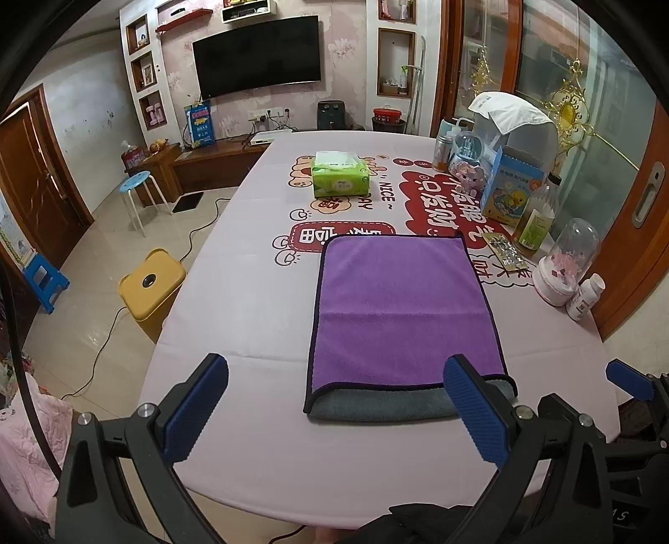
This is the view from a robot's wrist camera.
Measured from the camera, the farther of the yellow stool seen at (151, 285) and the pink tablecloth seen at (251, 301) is the yellow stool.
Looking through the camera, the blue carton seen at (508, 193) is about 18.7 inches away.
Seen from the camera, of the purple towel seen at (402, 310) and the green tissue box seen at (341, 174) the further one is the green tissue box.
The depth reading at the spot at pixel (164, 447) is 2.1 inches.
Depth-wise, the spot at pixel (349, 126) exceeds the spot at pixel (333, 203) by 53.7 inches.
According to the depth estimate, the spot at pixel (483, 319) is 14.6 inches from the camera.
